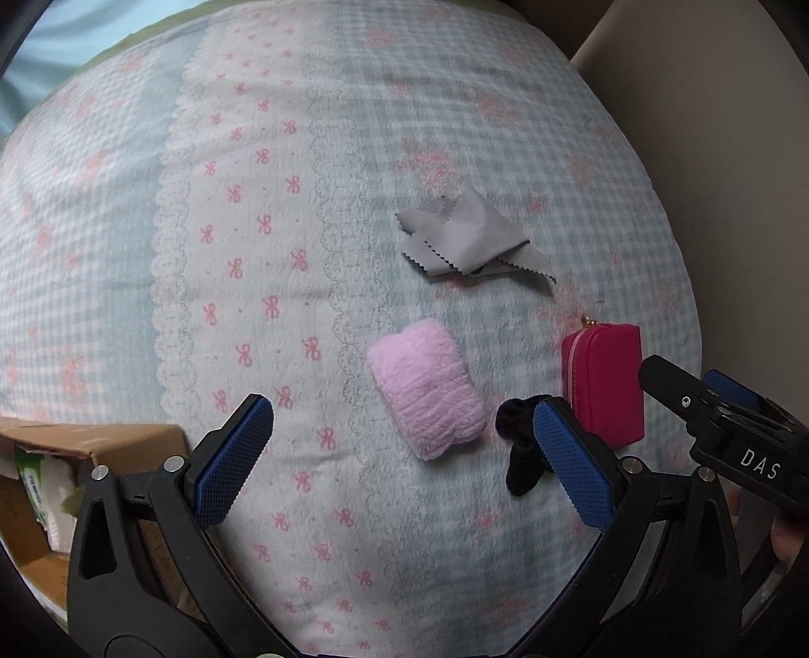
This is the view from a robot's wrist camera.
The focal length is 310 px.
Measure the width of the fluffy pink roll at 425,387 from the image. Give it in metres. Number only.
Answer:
0.048
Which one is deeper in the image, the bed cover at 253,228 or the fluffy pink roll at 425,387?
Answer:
bed cover
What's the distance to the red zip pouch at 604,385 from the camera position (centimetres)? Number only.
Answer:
18.8
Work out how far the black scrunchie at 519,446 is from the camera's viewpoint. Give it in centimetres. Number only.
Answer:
18.6
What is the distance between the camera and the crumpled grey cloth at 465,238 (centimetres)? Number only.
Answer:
20.9
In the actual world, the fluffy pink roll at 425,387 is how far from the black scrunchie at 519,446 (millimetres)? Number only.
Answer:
87
